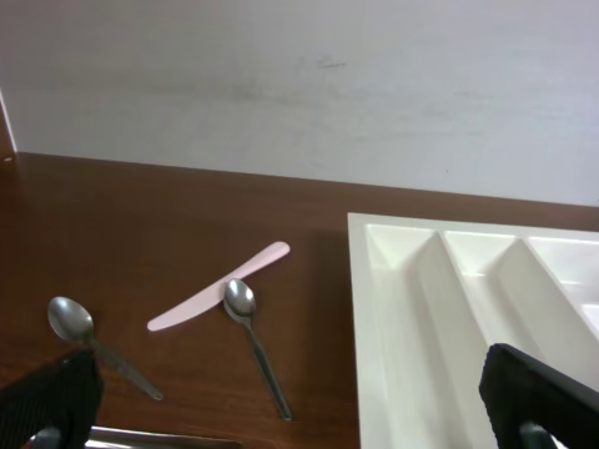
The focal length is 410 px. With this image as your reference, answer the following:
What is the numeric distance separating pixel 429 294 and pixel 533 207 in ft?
0.965

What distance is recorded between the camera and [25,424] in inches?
2.74

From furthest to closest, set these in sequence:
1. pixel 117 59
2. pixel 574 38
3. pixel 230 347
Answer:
pixel 117 59 > pixel 574 38 > pixel 230 347

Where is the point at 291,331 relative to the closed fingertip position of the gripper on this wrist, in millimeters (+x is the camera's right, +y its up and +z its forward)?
(-5, -56, 248)

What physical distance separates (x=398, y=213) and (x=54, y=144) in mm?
559

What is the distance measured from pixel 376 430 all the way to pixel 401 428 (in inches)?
2.64

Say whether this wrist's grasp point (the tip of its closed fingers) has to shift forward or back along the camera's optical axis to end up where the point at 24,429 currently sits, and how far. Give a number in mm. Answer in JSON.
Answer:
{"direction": "back", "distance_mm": 26}

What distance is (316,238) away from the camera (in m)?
0.473

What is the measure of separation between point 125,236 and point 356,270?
10.76 inches

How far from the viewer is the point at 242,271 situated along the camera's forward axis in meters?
0.408

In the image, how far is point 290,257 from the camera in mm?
437

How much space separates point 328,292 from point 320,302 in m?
0.018

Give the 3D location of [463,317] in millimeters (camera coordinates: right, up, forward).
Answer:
(132, -75, 326)

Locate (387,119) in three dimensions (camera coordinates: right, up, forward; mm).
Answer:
(123, 148, 571)

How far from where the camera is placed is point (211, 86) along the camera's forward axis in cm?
58.1

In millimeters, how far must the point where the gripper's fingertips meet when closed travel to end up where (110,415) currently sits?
231

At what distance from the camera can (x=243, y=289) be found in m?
0.353

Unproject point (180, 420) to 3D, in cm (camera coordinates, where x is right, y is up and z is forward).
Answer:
(-7.9, -13.0, 26.5)

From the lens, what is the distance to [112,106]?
0.614 meters

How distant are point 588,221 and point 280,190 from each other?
0.421m

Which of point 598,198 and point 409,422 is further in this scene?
point 598,198

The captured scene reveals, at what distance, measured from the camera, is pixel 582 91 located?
20.65 inches

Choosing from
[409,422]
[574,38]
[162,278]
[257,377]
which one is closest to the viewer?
[409,422]

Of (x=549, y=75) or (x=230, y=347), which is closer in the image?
(x=230, y=347)

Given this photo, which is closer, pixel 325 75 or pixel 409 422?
pixel 409 422

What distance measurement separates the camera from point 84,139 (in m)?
0.644

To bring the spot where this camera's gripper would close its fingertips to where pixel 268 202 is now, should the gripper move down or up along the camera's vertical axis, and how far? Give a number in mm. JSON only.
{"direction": "up", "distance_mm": 63}
